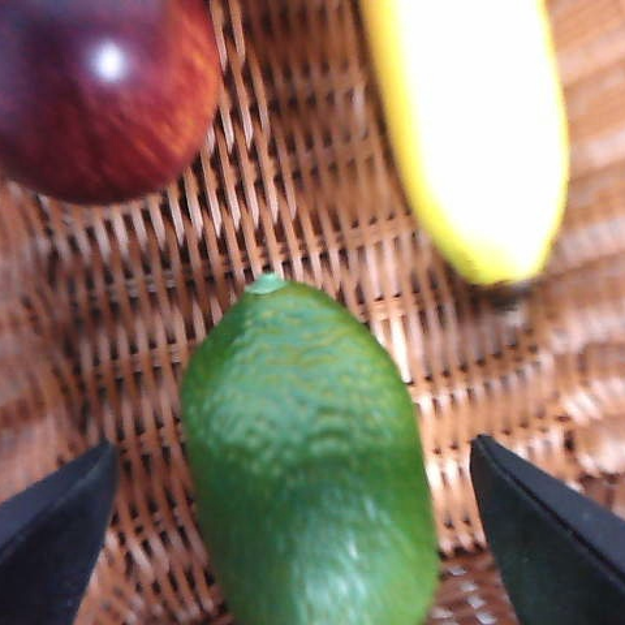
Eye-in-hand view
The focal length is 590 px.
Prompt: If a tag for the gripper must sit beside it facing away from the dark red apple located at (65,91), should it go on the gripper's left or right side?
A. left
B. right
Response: B. right

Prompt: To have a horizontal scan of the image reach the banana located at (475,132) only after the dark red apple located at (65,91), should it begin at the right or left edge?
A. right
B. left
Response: B. left

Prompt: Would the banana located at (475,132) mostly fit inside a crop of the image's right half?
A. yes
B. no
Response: A. yes

